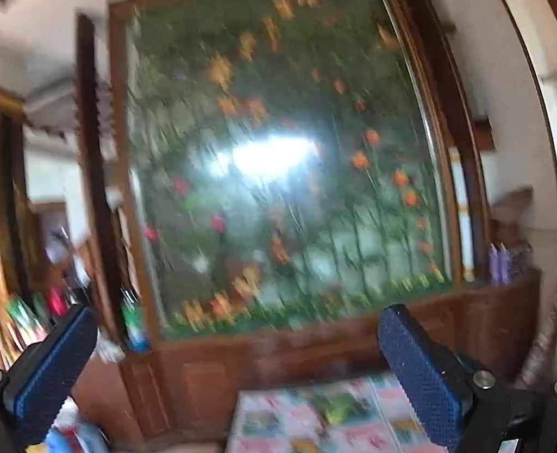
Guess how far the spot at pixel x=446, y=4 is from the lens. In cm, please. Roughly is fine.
About 189 cm
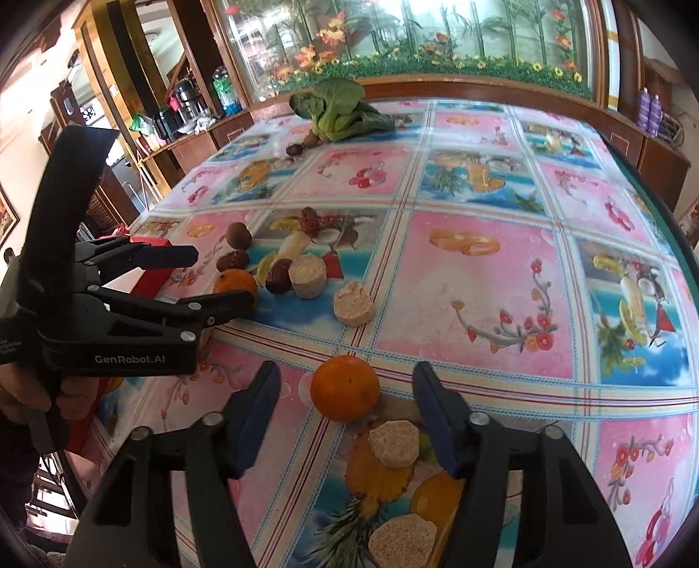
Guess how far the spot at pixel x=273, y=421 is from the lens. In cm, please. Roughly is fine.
About 13 cm
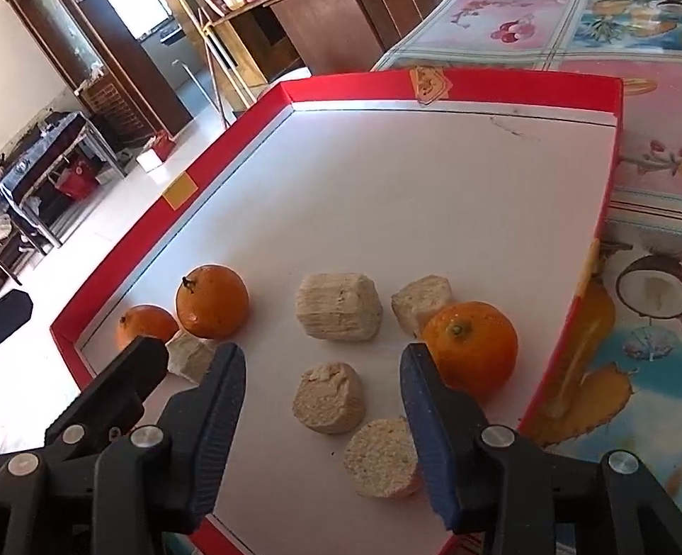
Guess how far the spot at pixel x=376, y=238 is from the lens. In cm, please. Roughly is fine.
About 20 cm
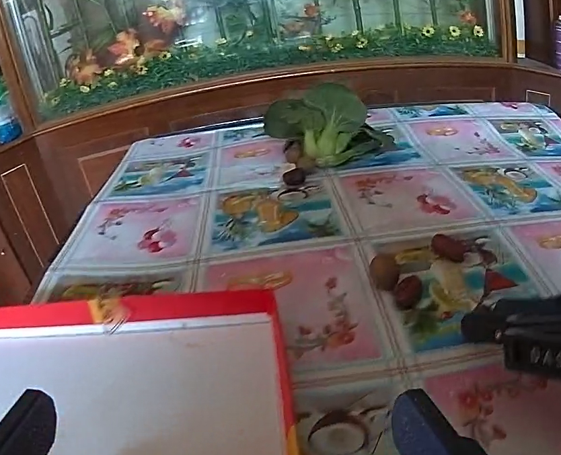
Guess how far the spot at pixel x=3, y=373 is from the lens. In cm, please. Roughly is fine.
About 23 cm
